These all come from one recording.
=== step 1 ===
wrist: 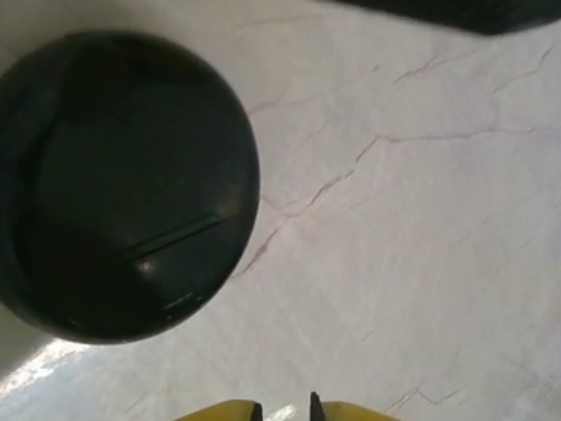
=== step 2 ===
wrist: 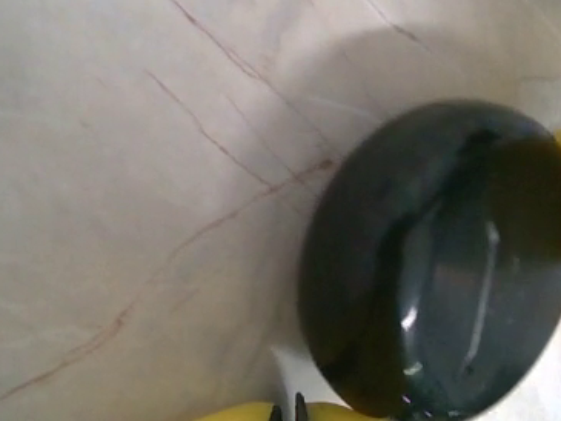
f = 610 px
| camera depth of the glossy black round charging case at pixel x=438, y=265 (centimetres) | 7.3 |
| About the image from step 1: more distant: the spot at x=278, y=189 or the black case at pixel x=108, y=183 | spot at x=278, y=189 |
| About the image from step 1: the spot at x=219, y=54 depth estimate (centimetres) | 11.8 |
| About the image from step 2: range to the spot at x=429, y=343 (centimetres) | 7.4 |
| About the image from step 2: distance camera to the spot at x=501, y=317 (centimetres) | 8.0 |
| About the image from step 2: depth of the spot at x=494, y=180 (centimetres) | 7.6 |
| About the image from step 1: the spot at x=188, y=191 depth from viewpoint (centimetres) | 9.4 |
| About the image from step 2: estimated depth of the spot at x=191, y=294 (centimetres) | 8.1 |
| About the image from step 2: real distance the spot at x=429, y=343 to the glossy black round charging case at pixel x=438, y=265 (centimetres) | 1.0 |
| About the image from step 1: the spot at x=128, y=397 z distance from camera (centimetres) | 11.8 |
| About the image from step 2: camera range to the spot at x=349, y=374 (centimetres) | 7.7 |
